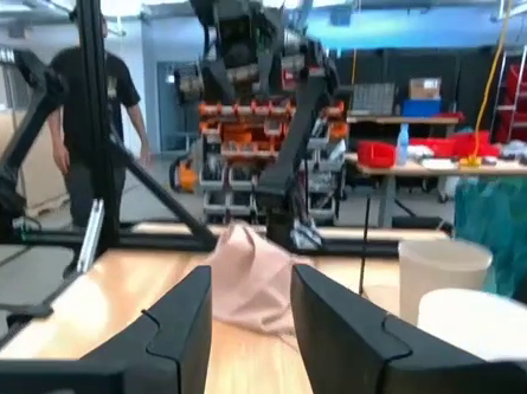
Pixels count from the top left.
<question>What's the lateral misalignment of the beige cup at x=463, y=256 relative to the jaws?</question>
<answer>Estimate: 24 cm right.</answer>
<question>Would moving the gripper 20 cm in its pointing direction leave it still before the pink cloth at x=250, y=262? (Y/N)</question>
<answer>Y</answer>
